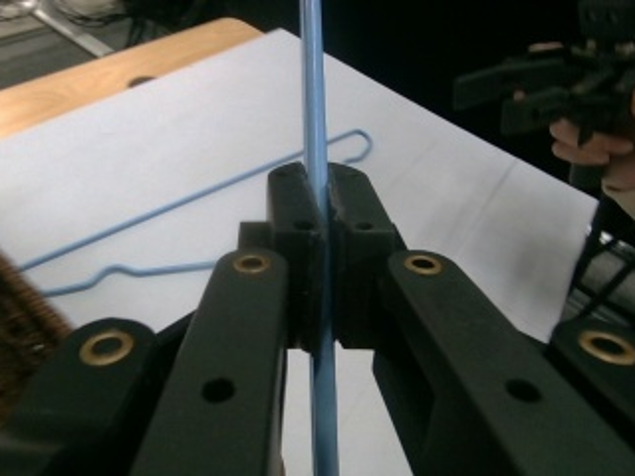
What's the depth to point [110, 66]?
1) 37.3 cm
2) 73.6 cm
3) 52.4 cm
3) 52.4 cm
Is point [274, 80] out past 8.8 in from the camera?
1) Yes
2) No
1) Yes
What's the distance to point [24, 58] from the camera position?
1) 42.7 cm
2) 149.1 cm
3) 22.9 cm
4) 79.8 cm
2) 149.1 cm
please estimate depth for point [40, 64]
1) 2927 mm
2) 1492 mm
2) 1492 mm
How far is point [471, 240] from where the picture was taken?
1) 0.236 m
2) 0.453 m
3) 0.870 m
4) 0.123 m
2) 0.453 m
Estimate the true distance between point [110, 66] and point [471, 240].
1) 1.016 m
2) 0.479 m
2) 0.479 m
